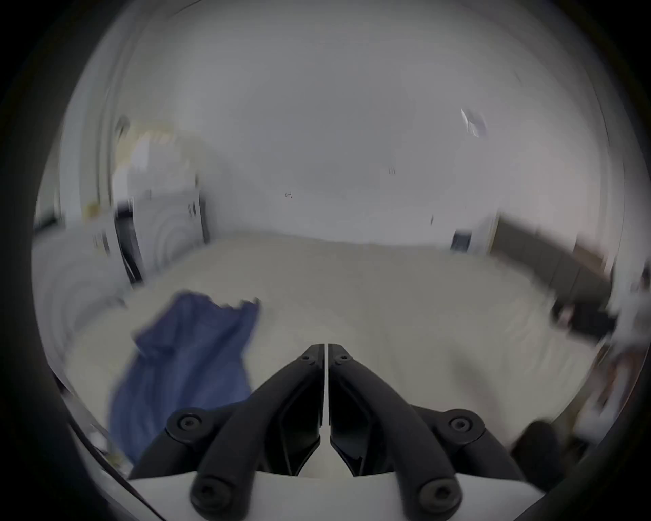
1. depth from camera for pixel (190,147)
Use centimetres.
about 76.9 cm
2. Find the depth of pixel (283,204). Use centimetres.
about 85.0 cm
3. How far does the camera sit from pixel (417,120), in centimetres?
about 60.6 cm
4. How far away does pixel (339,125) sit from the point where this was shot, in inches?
about 26.3 in
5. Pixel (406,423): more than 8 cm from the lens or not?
no
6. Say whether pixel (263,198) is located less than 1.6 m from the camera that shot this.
yes
